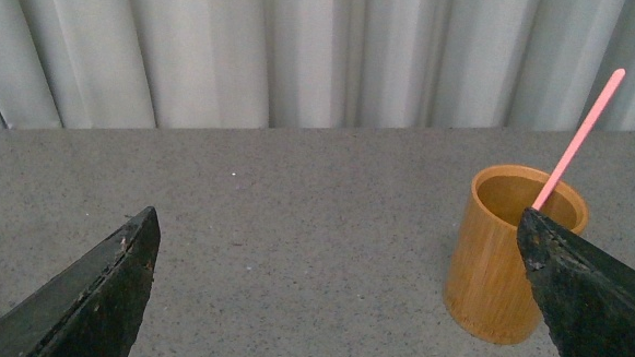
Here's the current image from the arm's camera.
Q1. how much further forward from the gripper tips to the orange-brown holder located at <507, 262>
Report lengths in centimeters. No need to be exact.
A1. 15cm

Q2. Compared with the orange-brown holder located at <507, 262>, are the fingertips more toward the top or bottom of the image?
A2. Top

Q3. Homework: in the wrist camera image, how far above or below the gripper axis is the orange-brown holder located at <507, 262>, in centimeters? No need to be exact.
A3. 18cm down

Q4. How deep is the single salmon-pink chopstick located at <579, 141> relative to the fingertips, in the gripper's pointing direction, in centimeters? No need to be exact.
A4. 20cm

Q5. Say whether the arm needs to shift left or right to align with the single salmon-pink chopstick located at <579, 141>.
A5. Right

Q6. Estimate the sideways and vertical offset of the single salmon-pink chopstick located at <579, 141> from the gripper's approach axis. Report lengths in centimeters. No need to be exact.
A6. 21cm right, 11cm down

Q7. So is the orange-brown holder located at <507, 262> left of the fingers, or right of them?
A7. Right

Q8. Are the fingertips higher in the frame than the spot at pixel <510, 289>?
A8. Yes

